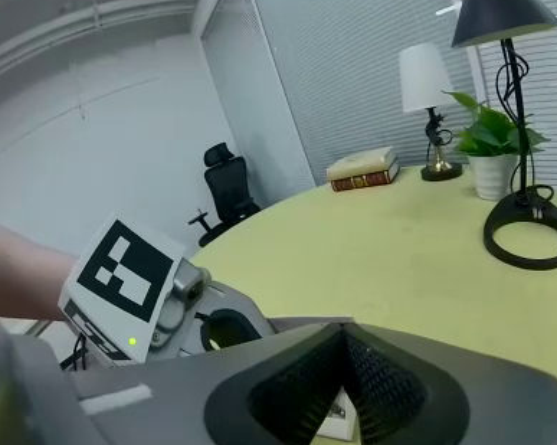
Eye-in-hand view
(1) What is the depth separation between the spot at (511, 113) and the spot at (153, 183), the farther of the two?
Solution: Estimated 78.5 inches.
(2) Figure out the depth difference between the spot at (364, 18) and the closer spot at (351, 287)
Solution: My estimate is 14.1 inches.
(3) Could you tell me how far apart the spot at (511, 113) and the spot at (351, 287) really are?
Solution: Roughly 15.5 inches.
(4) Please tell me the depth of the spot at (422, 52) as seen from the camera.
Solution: Roughly 14.9 inches.
